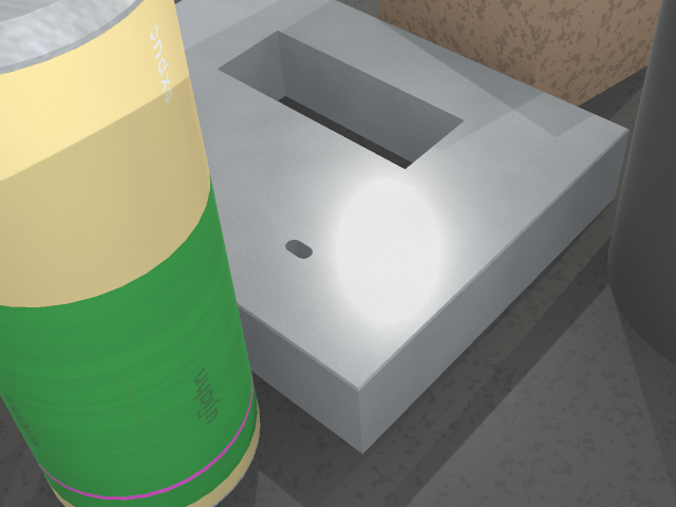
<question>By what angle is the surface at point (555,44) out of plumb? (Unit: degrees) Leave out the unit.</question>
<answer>0</answer>
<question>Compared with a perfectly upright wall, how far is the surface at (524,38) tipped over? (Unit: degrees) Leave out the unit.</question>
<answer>0</answer>
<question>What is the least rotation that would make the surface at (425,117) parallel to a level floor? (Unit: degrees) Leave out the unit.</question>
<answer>90</answer>
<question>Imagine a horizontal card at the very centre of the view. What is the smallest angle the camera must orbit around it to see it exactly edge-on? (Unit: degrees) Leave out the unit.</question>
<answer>46</answer>
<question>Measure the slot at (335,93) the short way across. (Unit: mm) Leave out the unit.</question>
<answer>27</answer>
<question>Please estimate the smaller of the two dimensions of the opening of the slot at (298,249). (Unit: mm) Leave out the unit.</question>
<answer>4</answer>
